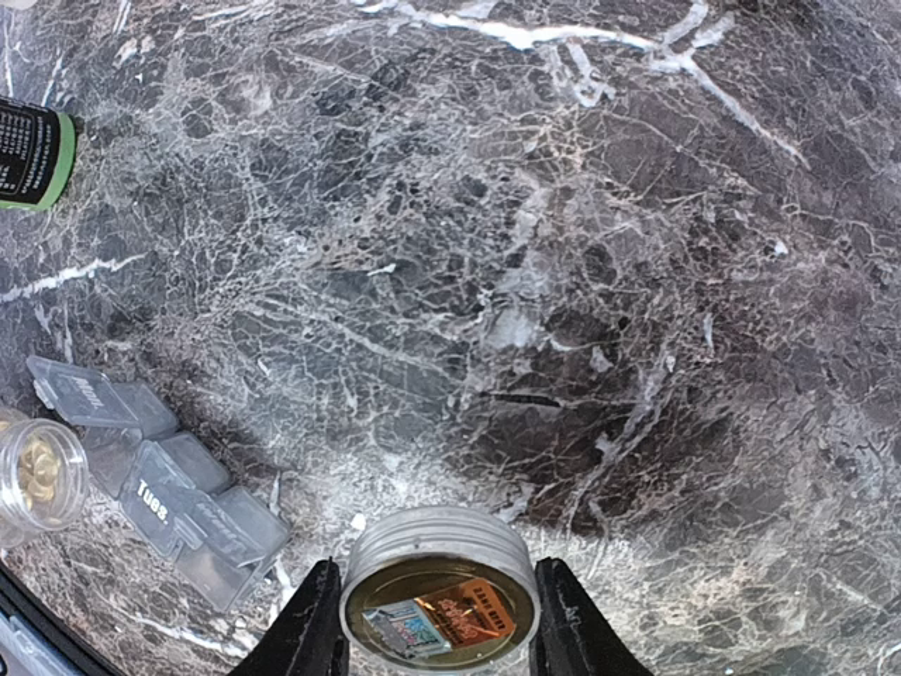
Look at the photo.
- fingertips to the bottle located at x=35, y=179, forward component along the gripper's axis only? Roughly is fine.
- Something like 104 mm.
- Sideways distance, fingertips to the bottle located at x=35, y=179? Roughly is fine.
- 175 mm left, roughly.
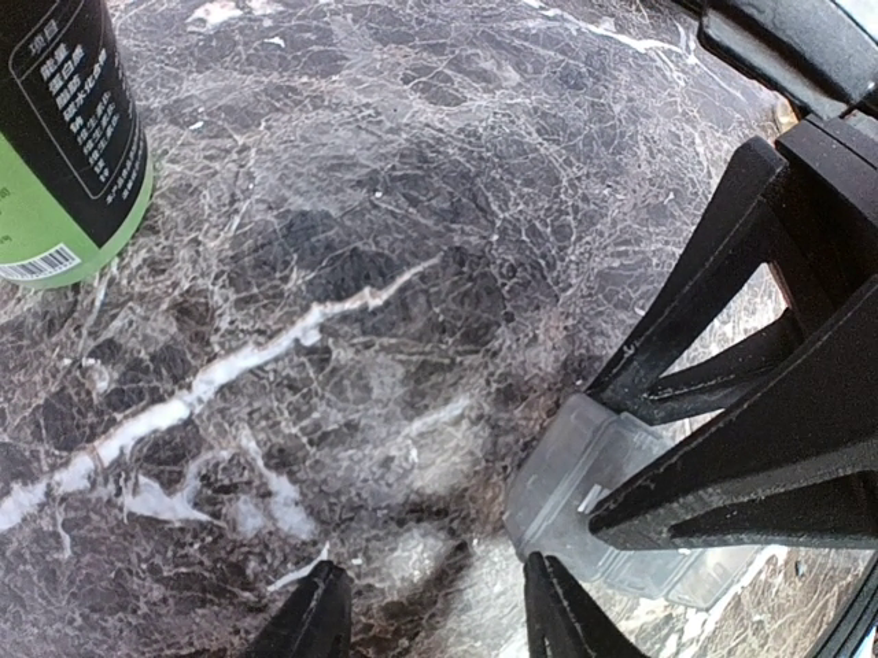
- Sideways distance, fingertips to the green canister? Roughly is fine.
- 56 mm left, roughly.
